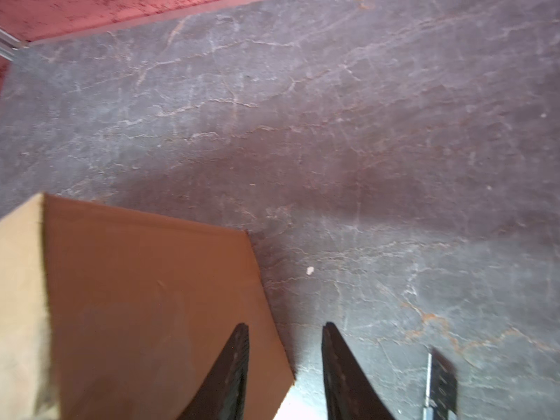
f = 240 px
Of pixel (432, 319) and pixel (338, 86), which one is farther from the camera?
pixel (338, 86)
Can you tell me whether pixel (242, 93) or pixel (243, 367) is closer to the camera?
pixel (243, 367)
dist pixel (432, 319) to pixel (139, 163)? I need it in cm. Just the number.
34.6
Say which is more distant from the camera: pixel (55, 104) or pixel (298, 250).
pixel (55, 104)
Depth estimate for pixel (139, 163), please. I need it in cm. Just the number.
30.3
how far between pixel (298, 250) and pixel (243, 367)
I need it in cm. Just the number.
13.5
